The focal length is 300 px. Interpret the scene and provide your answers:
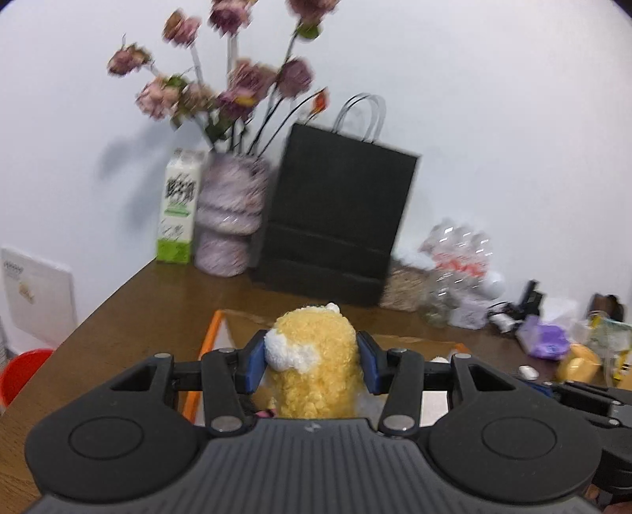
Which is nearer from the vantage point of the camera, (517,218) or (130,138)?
(130,138)

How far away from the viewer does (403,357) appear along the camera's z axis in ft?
0.324

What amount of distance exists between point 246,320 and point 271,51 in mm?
579

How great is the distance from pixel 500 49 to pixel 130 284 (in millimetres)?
1053

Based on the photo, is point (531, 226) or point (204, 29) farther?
point (531, 226)

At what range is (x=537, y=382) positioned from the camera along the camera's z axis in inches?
17.18

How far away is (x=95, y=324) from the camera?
0.318m

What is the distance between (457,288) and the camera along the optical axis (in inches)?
25.55

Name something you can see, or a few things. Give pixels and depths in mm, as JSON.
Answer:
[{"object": "fluffy yellow-and-white plush hamster", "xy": [313, 365], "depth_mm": 121}]

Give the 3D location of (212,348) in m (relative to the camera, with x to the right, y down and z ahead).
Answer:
(-0.096, 0.079, 0.261)

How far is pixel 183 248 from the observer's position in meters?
0.574

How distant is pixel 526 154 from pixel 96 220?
1.199 meters

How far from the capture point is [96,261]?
0.662m

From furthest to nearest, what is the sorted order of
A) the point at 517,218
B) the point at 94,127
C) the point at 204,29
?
the point at 517,218
the point at 94,127
the point at 204,29

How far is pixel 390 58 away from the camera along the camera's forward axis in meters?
0.549

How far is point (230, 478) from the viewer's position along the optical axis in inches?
1.62

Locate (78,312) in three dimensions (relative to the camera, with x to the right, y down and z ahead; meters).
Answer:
(-0.746, 0.151, 0.708)

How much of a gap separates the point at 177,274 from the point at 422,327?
50.8cm
